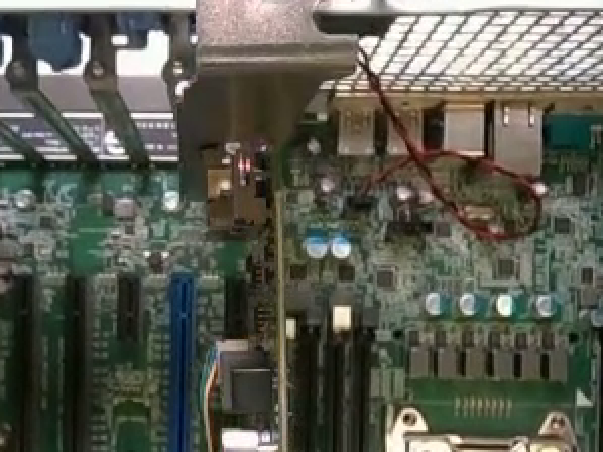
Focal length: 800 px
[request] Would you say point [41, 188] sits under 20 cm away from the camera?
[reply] No
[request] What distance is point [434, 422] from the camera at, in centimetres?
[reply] 31.2 cm
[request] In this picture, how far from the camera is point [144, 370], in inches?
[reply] 12.0 in
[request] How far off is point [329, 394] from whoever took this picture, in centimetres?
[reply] 30.6 cm
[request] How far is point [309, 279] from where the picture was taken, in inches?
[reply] 12.3 in
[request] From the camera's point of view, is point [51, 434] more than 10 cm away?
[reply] Yes
